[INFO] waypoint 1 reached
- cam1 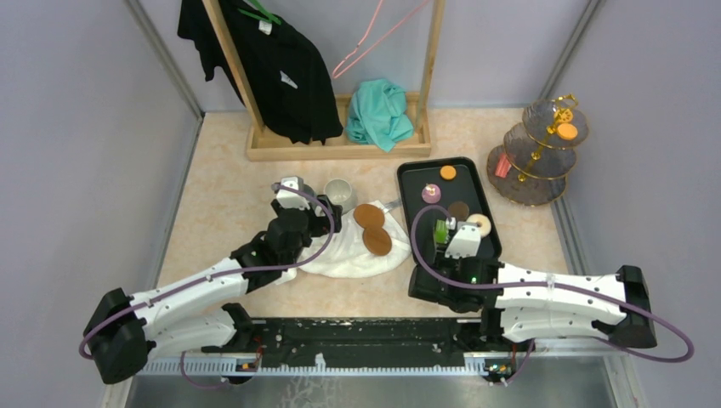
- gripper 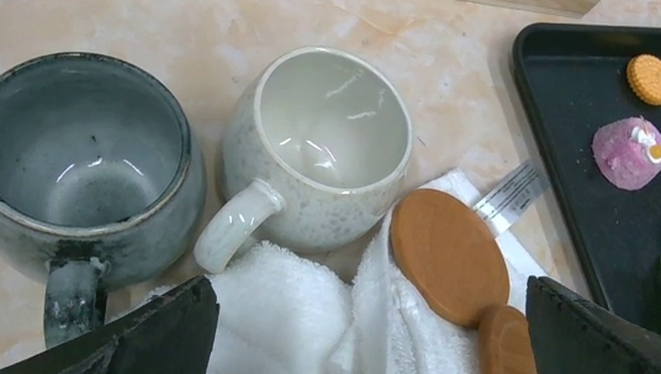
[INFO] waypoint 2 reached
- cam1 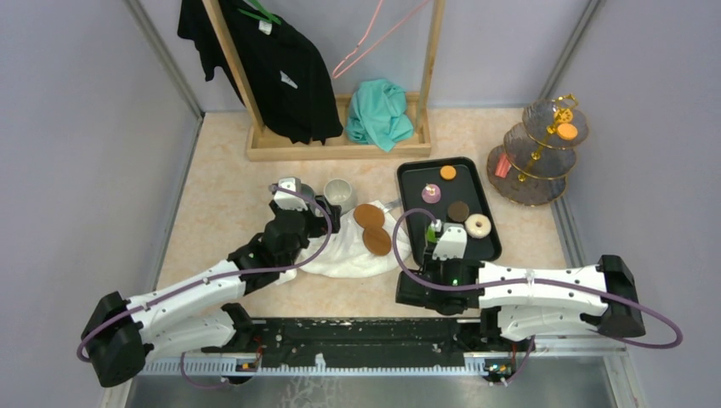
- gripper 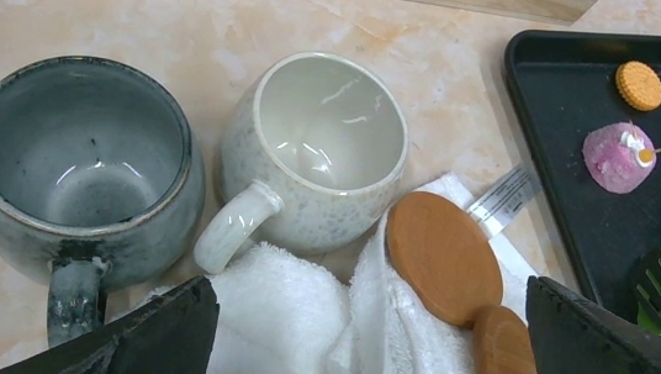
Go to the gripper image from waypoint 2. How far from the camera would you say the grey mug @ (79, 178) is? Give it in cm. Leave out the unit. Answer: 29.0
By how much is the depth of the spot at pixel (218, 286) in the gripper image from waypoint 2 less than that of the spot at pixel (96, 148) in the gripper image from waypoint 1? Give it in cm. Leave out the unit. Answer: 4.6
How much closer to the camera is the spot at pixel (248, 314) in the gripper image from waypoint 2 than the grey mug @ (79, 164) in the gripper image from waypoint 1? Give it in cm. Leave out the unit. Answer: 5.0
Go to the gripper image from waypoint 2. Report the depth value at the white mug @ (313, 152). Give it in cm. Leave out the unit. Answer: 33.2
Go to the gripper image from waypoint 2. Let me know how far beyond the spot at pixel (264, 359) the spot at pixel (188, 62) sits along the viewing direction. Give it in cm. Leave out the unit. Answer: 12.5
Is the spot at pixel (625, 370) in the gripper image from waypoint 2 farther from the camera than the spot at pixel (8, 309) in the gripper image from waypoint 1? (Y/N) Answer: N
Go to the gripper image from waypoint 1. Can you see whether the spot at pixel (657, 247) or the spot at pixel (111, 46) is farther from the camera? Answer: spot at pixel (657, 247)
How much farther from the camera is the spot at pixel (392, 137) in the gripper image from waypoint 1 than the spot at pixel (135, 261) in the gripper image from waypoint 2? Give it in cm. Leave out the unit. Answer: 4.4
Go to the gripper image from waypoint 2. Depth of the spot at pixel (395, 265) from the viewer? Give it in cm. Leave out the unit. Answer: 28.9
